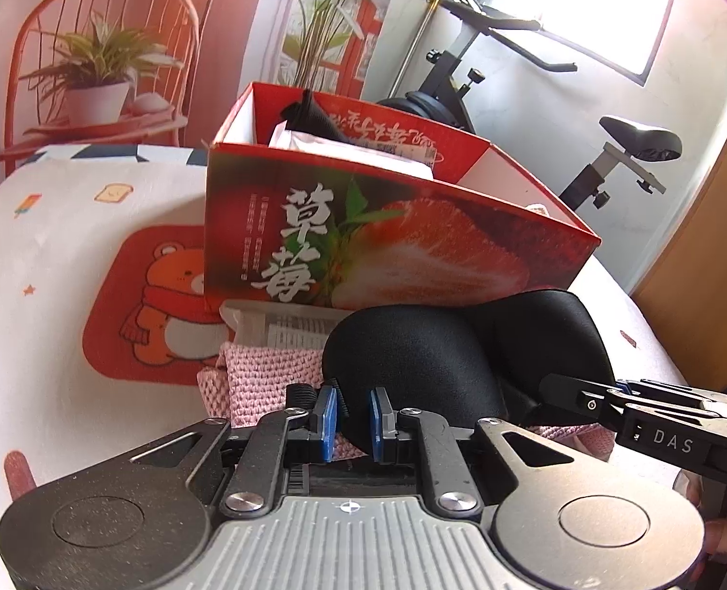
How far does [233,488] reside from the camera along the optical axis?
6.1cm

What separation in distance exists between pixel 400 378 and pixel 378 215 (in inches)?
4.03

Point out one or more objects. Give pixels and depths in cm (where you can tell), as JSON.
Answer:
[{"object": "pink knitted cloth", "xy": [261, 369], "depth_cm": 16.6}, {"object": "black padded eye mask", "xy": [434, 355], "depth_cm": 18.5}, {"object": "red strawberry box", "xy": [381, 244], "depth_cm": 23.4}, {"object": "orange chair", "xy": [97, 86], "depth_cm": 47.9}, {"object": "printed label", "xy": [285, 326], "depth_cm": 23.3}, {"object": "exercise bike", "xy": [642, 139]}]

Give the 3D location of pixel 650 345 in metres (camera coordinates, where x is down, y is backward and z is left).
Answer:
(0.075, -0.439, -0.461)

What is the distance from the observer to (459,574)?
4.1 cm

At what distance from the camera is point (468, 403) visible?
0.17 m

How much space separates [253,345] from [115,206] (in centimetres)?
25.7

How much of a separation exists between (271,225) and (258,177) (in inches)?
1.28

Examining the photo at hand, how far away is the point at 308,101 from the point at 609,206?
1129 millimetres

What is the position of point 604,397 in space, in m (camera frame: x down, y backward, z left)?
(0.055, -0.161, -0.134)

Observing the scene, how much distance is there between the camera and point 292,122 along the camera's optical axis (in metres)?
0.31

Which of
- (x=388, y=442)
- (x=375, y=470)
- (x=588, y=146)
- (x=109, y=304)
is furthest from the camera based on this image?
(x=588, y=146)

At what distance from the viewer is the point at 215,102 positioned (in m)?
0.71

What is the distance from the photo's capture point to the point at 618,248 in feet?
3.29

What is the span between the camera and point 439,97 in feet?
3.48

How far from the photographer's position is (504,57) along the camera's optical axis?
3.572 ft

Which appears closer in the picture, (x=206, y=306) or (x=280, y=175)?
(x=280, y=175)

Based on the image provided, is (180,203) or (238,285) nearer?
(238,285)
